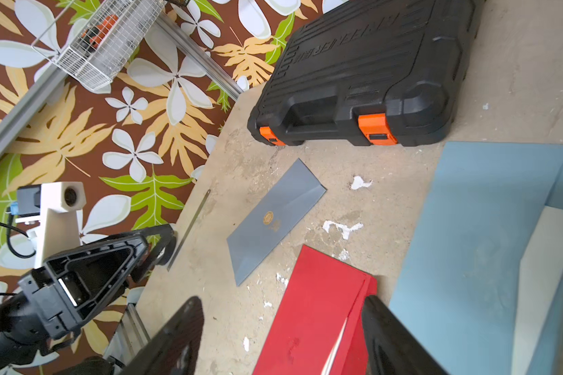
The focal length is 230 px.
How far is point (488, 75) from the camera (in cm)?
27.9
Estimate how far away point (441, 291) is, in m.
0.216
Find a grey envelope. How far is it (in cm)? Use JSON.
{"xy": [296, 192], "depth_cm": 40.7}
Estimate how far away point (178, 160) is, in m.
0.752
